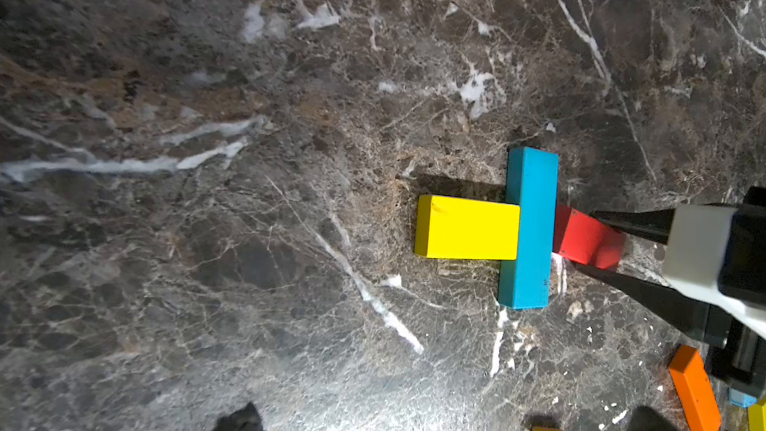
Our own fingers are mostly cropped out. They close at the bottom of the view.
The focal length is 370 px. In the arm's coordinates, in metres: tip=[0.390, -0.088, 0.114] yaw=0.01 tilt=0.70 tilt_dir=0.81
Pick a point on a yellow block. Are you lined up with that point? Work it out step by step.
Yellow block: at (465, 228)
Spot straight below the gripper: (333, 328)
Gap right in the picture ≈ 0.065 m
Gap up in the picture ≈ 0.044 m
Picture right, in the arm's axes = (cos(yaw), sin(yaw)) = (cos(0.01), sin(0.01)) = (1.000, 0.010)
Picture up, in the arm's axes = (-sin(yaw), cos(yaw)) = (-0.010, 1.000)
Move = gap right * picture right + gap up * picture up = 0.065 * (1.000, 0.010) + 0.044 * (-0.010, 1.000) = (0.065, 0.045) m
Target = tip + move = (0.390, -0.088) + (0.065, 0.045) = (0.455, -0.043) m
Distance to move = sqrt(0.065^2 + 0.045^2) = 0.079 m
Lined up (within 0.02 m)? 0.079 >= 0.02, so no
